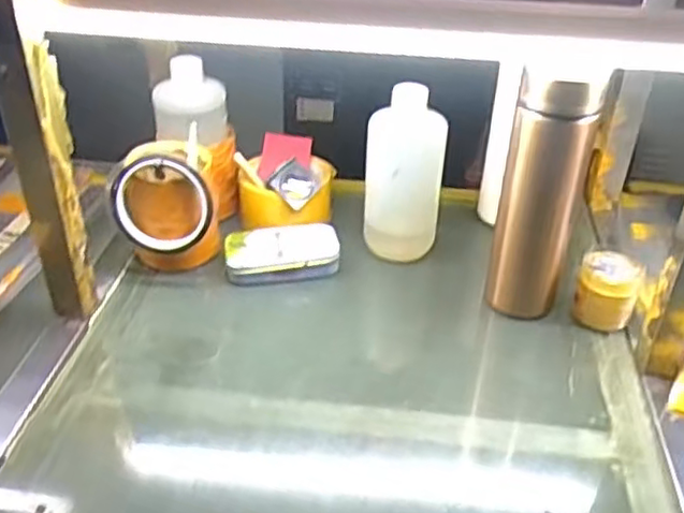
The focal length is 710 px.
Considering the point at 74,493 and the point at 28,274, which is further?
the point at 28,274

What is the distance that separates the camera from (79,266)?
602mm

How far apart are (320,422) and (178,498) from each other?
0.392ft

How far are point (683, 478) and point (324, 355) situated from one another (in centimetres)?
28.6

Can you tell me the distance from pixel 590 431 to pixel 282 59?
1407 mm

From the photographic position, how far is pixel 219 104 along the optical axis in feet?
2.403

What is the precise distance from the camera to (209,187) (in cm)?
66.5

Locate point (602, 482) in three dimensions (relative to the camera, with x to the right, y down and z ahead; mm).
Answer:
(185, 160, 508)

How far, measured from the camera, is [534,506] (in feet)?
1.602

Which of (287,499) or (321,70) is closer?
(287,499)

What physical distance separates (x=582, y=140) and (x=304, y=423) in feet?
1.006

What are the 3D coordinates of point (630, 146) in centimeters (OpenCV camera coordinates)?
(31.8, -12.1, 79.0)

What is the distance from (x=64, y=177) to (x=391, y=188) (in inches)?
11.35

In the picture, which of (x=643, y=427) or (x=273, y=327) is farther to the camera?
(x=273, y=327)

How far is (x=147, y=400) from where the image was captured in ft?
1.834

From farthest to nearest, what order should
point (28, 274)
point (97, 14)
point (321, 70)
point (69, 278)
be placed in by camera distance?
1. point (321, 70)
2. point (28, 274)
3. point (69, 278)
4. point (97, 14)

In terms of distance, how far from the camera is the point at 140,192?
66.0 centimetres

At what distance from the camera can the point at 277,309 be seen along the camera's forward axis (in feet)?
2.212

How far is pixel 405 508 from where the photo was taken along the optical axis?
1.569ft

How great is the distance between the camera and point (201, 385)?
1.902 feet

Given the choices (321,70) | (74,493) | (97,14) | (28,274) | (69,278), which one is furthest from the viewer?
(321,70)

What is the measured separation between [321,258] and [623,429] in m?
0.306

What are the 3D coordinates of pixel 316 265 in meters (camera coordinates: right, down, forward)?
(-0.025, 0.009, 0.691)
